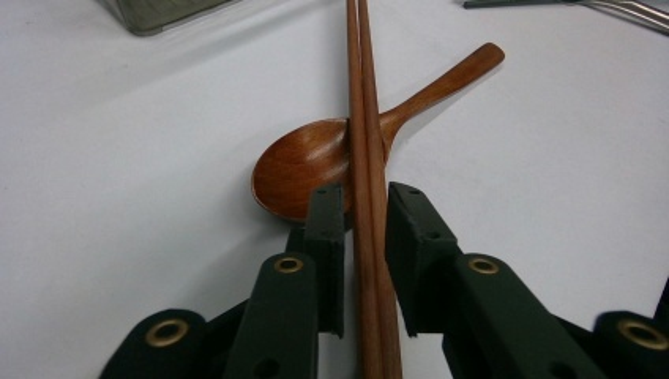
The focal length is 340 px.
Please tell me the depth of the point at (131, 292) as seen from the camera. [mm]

It's 118 mm away.

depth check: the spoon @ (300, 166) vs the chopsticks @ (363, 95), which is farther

The chopsticks is the farther one.

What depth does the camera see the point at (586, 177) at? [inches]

It's about 7.1 in away.

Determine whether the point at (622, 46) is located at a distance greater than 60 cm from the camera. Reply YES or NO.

NO

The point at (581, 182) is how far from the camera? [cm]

I'd estimate 17.8 cm.

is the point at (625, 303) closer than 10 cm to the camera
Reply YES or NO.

NO

